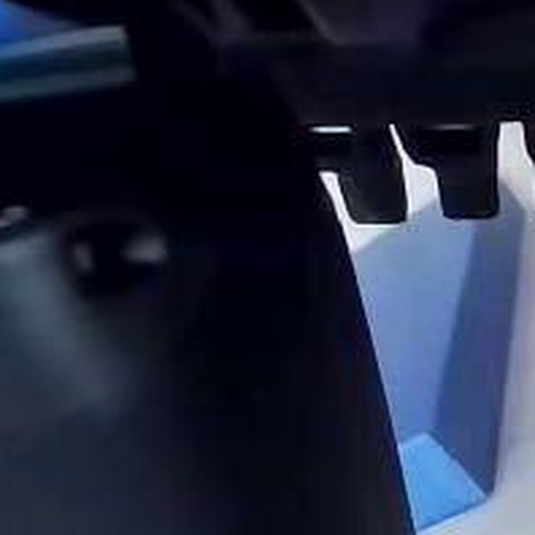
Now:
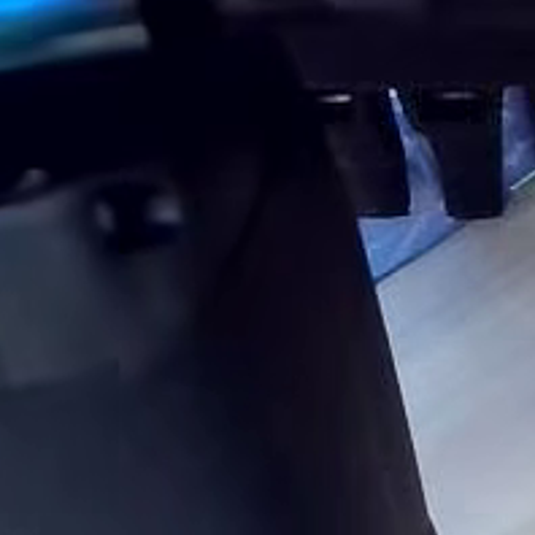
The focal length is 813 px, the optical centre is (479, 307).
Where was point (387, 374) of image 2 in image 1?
on the gripper
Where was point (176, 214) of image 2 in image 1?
on the gripper
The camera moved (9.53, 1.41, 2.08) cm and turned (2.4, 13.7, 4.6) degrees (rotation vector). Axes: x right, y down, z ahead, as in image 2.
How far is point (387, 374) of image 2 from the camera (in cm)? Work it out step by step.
Match in image 1: it moves with the camera, so can't triangulate
Depth ≈ 8.0 cm
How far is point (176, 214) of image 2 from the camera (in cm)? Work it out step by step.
Match in image 1: it moves with the camera, so can't triangulate
Depth ≈ 5.0 cm
